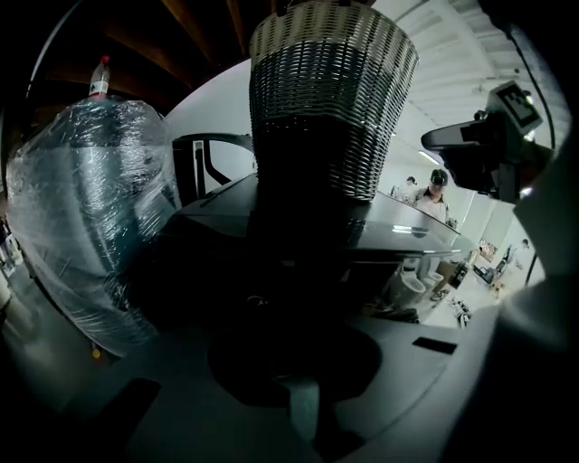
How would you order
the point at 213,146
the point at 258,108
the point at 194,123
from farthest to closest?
the point at 194,123
the point at 213,146
the point at 258,108

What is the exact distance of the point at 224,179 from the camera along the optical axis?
838 millimetres

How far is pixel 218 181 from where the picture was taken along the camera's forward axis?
82.8 cm

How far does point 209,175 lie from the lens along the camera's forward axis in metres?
0.81

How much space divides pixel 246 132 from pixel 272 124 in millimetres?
1208

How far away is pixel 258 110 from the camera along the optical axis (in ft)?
0.73

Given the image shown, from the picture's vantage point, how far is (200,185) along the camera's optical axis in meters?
0.81

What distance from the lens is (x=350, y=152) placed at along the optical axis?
207 mm

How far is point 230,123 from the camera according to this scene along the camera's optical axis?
1.04 metres

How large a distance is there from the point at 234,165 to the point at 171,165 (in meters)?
0.49

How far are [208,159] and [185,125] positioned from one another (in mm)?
858

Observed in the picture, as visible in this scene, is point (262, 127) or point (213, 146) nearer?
point (262, 127)

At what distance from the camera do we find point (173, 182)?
1.387ft

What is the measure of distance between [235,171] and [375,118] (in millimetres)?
887

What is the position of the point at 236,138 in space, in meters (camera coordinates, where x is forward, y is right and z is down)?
(0.784, -0.350, -0.635)

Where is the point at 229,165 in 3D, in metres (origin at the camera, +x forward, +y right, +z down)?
(0.829, -0.400, -0.452)

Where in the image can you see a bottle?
(99, 78)
